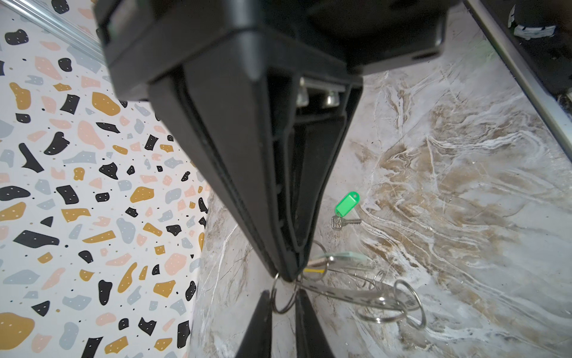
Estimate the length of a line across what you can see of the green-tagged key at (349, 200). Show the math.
Actual span ≈ 5.0 cm
Edge pixels: (336, 214), (357, 193)
Span in pixels = √((357 − 336)² + (214 − 193)²) = 30 px
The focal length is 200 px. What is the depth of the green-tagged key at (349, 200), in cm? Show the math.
Distance from the camera = focal length × actual span ÷ span in pixels = 200 × 5.0 ÷ 30 = 33.3 cm
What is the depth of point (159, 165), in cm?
62.7
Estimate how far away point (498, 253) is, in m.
0.214
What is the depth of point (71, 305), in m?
0.416
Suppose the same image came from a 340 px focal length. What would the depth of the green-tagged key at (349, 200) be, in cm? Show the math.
Distance from the camera = focal length × actual span ÷ span in pixels = 340 × 5.0 ÷ 30 = 56.7 cm
